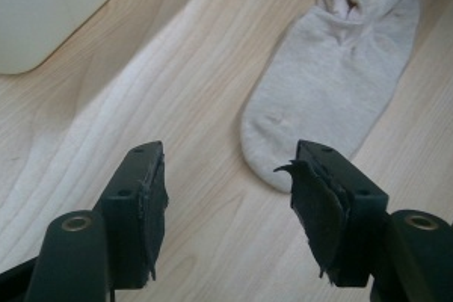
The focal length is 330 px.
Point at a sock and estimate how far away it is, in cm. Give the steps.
Position in the image: (323, 92)
Edge pixels: (276, 50), (382, 110)
Size in the image = √((382 - 276)² + (110 - 50)²) = 122 px
Actual size ≈ 8.7 cm
Distance = focal length × actual size / size in the image = 330 × 8.7 / 122 = 23.5 cm
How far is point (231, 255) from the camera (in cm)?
19.8
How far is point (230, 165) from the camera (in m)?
0.211
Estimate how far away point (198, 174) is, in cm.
20.7
